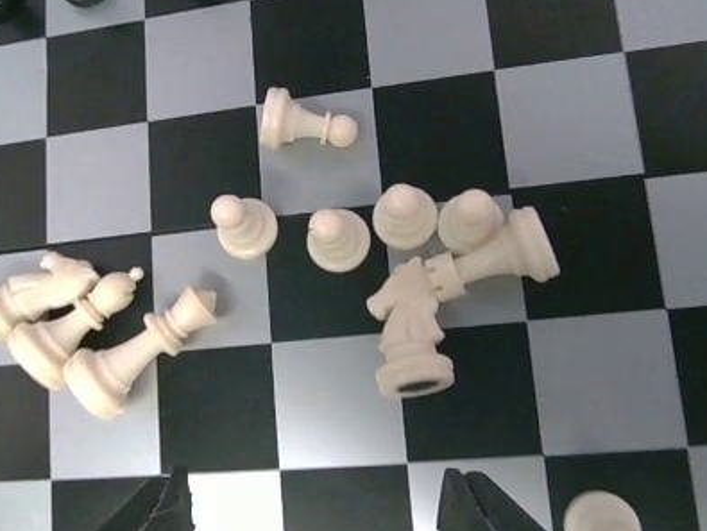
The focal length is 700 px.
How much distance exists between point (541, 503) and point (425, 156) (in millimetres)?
88

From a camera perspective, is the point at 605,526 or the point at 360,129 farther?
the point at 360,129

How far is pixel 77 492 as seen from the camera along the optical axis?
0.178m

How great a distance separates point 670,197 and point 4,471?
0.184 meters

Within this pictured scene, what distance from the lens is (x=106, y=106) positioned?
0.195 meters

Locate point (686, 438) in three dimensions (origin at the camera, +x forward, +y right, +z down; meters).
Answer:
(0.163, 0.075, 0.039)

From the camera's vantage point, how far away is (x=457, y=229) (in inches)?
6.51

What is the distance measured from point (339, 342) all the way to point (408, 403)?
0.023m

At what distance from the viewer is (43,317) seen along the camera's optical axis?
0.600 feet

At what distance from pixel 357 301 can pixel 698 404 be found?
81 mm

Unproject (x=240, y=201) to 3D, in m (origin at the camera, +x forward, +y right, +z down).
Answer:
(0.180, -0.029, -0.017)

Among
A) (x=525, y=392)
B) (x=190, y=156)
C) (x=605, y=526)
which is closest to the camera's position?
(x=605, y=526)

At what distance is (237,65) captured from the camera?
19.1 cm

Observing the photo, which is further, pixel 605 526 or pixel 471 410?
pixel 471 410

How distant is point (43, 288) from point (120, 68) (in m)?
0.067

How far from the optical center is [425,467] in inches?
6.64

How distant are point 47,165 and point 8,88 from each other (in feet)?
0.094

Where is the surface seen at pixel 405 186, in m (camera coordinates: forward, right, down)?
(0.158, 0.011, -0.017)

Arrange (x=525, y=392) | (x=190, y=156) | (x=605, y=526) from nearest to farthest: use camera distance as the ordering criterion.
(x=605, y=526) < (x=525, y=392) < (x=190, y=156)

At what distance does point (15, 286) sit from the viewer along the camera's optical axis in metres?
0.177

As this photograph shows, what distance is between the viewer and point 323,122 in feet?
0.582

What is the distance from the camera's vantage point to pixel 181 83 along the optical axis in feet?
0.632

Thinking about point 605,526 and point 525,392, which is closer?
point 605,526
